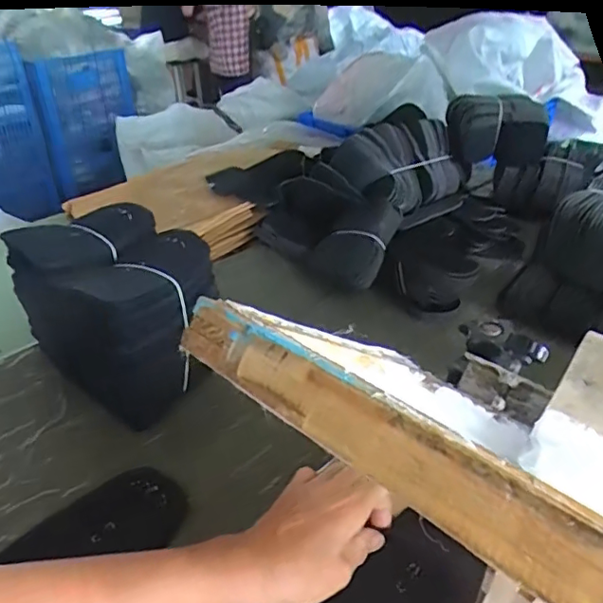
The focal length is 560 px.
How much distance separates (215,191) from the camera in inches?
41.57

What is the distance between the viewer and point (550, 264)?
67.3cm

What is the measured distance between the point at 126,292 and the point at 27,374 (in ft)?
0.770

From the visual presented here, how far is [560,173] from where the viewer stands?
95.5 cm

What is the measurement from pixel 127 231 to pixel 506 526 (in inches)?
20.48

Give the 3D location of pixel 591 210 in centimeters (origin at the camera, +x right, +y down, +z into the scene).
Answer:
(33.0, -10.4, 63.6)

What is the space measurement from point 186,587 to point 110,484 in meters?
0.204

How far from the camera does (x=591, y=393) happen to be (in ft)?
1.258

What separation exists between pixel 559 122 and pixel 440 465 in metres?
1.696

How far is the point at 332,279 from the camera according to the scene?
768 mm

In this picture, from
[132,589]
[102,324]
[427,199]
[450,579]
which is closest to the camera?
[132,589]

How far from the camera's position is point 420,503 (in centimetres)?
20.5

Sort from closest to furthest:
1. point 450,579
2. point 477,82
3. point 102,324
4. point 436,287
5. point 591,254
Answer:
point 450,579 < point 102,324 < point 591,254 < point 436,287 < point 477,82

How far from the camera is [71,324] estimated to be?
549 millimetres

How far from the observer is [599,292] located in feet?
2.153

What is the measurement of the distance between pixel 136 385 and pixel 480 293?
45.0cm

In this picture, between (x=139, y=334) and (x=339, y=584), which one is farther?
(x=139, y=334)

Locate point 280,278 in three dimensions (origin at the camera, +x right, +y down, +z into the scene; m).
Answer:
(-0.032, -0.035, 0.831)

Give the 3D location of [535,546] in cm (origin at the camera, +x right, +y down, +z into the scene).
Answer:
(7.7, 8.1, 18.4)

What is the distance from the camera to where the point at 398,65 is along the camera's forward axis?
1.370 meters

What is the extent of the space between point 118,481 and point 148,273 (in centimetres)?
19.1

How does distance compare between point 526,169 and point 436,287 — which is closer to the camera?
point 436,287

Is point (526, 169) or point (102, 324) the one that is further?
point (526, 169)
